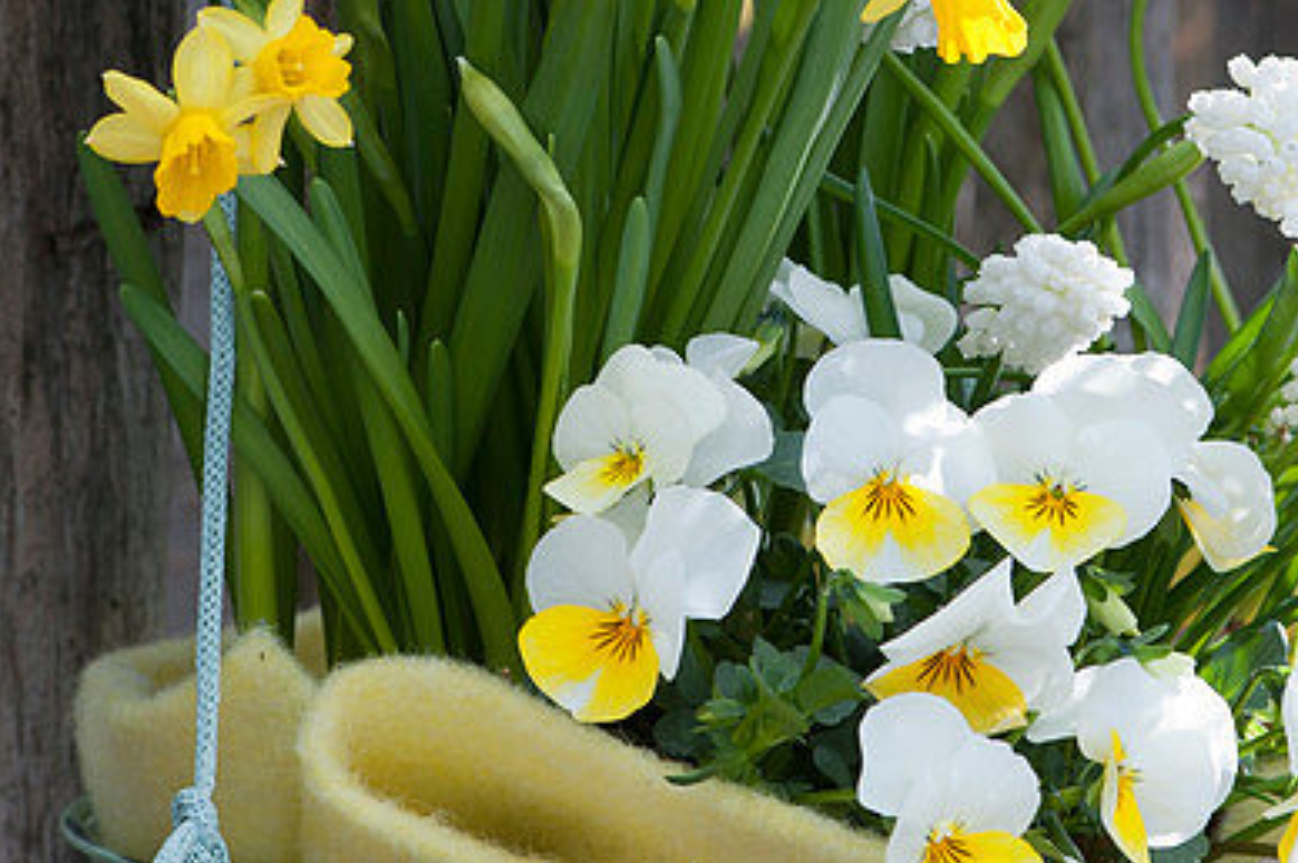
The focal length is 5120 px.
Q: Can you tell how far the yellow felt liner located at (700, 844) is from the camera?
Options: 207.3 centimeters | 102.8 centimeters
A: 102.8 centimeters
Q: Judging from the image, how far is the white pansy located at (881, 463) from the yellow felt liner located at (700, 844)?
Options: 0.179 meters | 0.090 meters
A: 0.090 meters
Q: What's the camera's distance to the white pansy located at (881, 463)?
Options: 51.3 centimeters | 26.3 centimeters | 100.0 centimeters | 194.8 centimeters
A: 100.0 centimeters
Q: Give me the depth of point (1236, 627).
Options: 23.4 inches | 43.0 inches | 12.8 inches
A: 43.0 inches
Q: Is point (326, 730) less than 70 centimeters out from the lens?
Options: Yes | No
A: No
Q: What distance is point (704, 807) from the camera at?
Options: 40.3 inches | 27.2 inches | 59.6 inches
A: 40.3 inches
